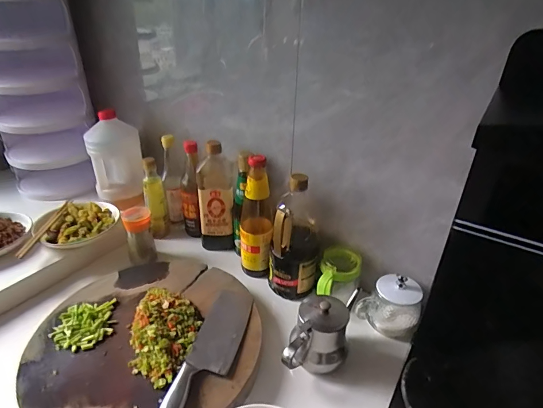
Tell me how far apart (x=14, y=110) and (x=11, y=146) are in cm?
11.9

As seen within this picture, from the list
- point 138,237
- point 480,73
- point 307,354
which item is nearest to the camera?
point 480,73

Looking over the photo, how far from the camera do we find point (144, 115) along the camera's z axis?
3.517ft

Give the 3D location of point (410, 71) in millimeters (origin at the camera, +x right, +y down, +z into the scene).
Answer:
(214, -204, 554)

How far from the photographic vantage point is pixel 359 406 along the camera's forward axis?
0.565m

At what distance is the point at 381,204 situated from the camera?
0.684 meters

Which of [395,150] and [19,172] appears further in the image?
[19,172]

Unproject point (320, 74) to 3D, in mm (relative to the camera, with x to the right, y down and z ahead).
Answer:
(87, -230, 643)

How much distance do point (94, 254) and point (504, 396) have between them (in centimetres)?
79.7

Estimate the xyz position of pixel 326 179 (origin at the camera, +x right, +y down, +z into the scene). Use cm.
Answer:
(11.0, -4.8, 71.5)

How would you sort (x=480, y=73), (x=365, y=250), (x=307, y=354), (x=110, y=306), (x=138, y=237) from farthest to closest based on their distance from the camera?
(x=138, y=237)
(x=365, y=250)
(x=110, y=306)
(x=307, y=354)
(x=480, y=73)

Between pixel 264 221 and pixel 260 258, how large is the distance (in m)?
0.086

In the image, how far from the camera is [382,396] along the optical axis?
0.579 metres

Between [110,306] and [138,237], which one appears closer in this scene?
[110,306]

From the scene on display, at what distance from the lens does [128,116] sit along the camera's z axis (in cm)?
107.6

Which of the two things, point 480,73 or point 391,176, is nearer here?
point 480,73

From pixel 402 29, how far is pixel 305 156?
282mm

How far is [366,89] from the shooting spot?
60.4cm

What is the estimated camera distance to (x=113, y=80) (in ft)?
3.041

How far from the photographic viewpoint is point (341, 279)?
702mm

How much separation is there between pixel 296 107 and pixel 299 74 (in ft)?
0.205

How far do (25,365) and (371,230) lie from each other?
2.064 feet

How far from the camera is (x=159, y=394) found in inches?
20.44
